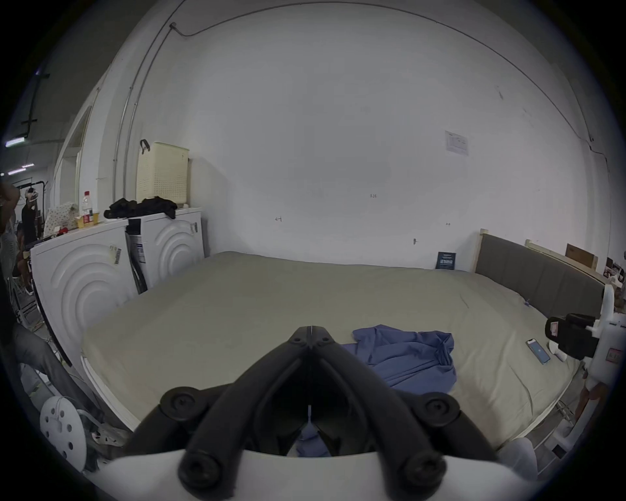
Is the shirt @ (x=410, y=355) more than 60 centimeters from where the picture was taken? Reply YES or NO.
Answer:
NO
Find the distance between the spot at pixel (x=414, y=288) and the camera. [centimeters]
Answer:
approx. 84.7 centimeters
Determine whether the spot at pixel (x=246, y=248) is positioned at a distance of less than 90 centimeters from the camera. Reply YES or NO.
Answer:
NO
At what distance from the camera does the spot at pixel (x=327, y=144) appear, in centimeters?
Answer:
approx. 110.8 centimeters
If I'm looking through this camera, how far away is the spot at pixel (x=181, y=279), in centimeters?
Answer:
approx. 78.9 centimeters
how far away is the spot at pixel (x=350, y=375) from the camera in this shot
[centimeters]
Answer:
approx. 6.4 centimeters
